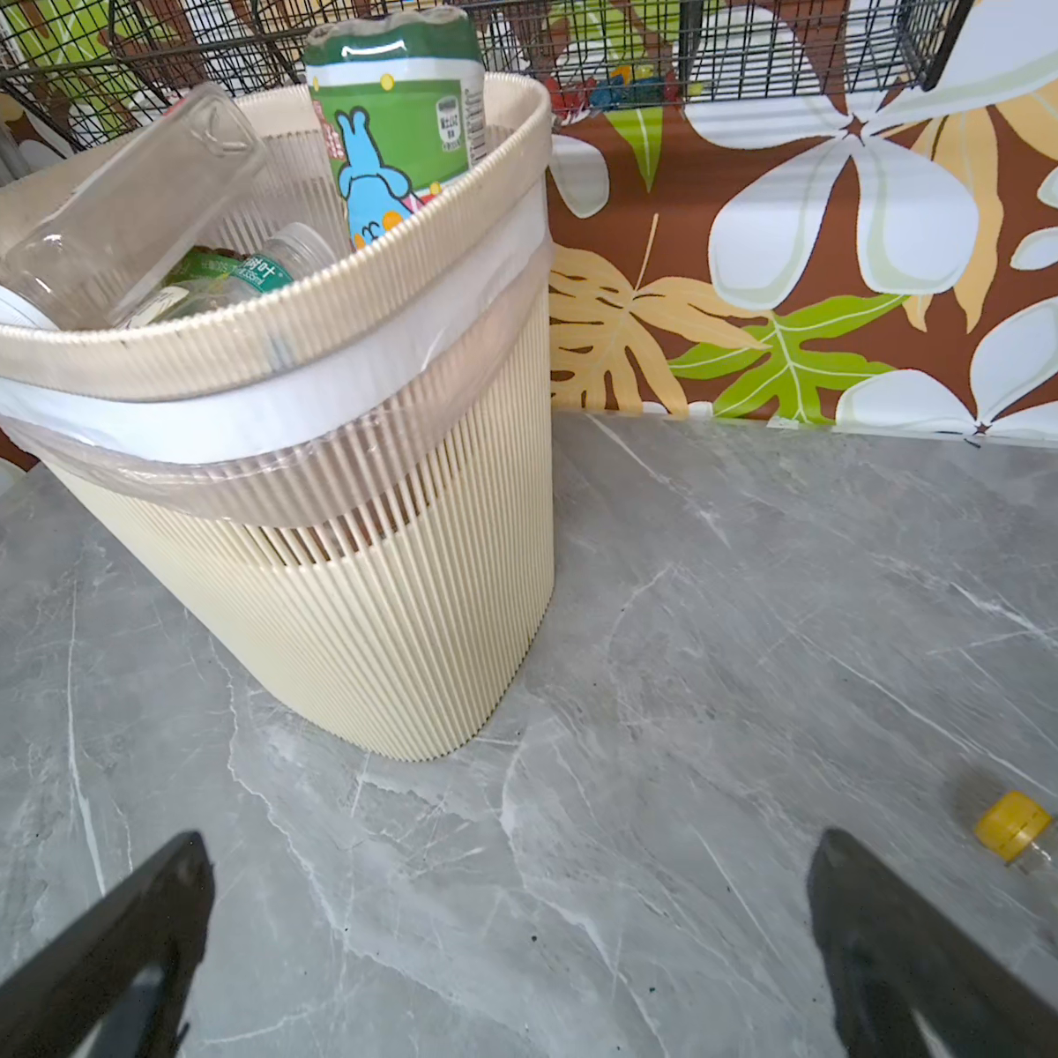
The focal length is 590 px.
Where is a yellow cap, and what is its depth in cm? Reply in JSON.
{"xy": [1013, 821], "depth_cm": 28.0}
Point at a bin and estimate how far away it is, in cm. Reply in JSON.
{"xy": [308, 443], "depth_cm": 19.1}
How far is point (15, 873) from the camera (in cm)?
37.4
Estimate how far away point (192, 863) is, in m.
0.092
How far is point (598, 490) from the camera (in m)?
0.525
